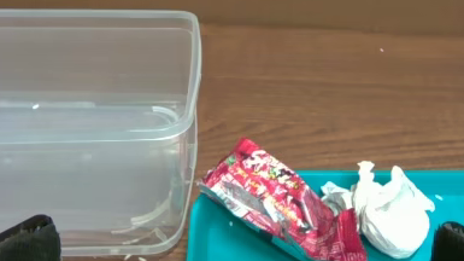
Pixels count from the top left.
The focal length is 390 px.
Q: Would a person carrying the red wrapper over to the tissue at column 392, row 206 have to move it toward the right or the left side of the photo?
A: Right
Q: Would going 10 in forward leave the gripper's fingertips short of the red wrapper? Reply YES or NO.
A: NO
Q: Would a 12 in advance of the gripper push its fingertips past the spot where they're even with the tissue? Reply YES or NO.
A: YES
